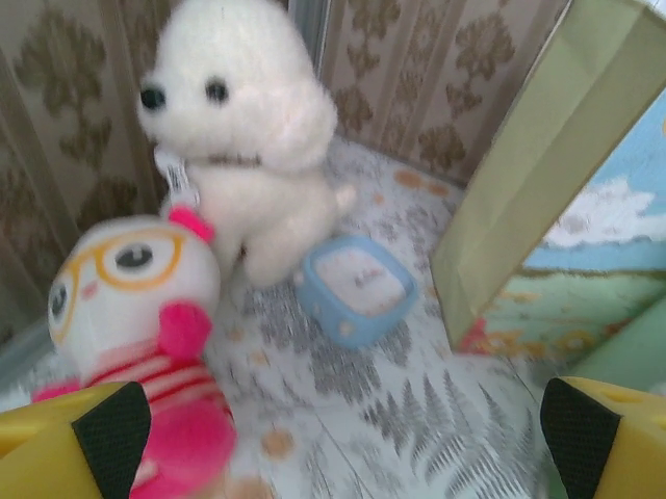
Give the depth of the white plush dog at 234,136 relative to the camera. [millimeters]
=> 273 millimeters
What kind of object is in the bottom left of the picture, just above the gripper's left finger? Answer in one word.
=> Toy
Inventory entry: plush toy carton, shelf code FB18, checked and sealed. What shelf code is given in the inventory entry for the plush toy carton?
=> The shelf code is FB18.
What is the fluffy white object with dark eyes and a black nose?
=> A plush dog
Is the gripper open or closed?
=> Wide open
